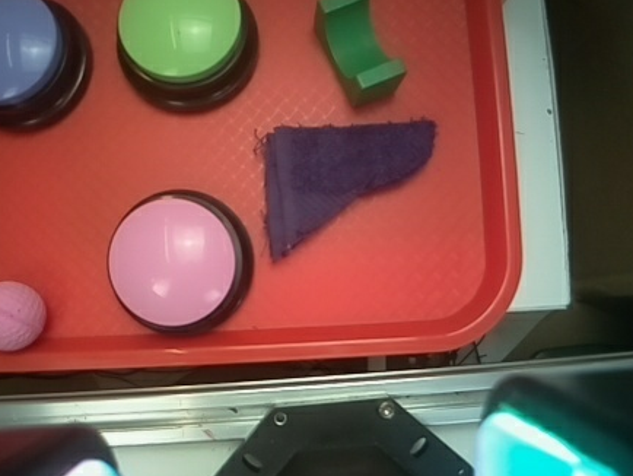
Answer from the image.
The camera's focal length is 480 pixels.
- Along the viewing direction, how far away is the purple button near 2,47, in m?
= 0.271
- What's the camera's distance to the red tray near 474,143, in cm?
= 31.0
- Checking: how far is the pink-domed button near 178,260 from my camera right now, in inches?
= 10.3
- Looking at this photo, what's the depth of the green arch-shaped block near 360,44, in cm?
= 29.7
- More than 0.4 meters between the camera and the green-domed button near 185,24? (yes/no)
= no
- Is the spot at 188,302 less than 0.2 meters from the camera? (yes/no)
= no
